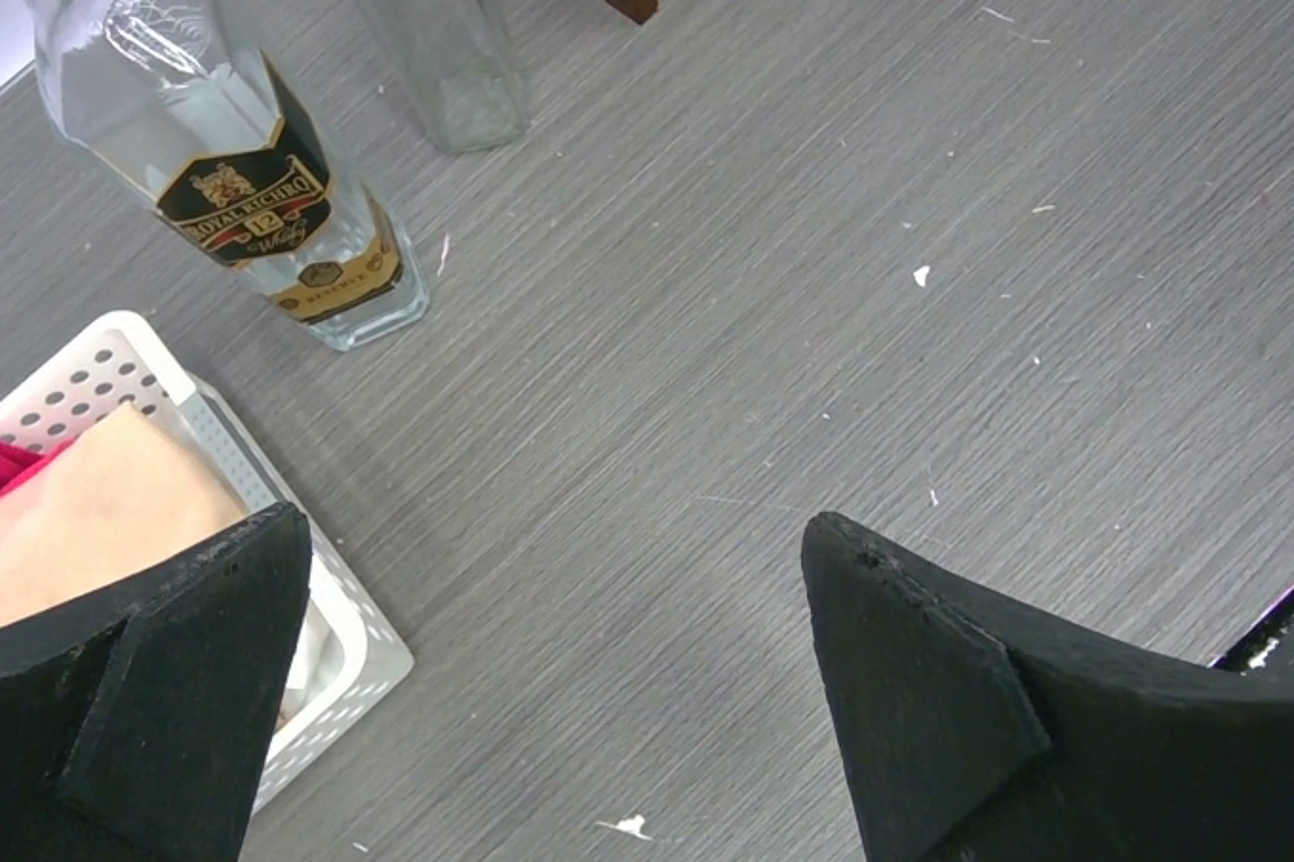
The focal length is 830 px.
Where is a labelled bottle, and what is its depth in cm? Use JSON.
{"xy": [166, 96], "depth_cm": 25.8}
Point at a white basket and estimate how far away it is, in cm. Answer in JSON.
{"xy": [115, 368], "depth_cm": 39.0}
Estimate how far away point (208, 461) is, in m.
0.367
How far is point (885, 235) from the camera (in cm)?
39.6
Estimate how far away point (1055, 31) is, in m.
0.409
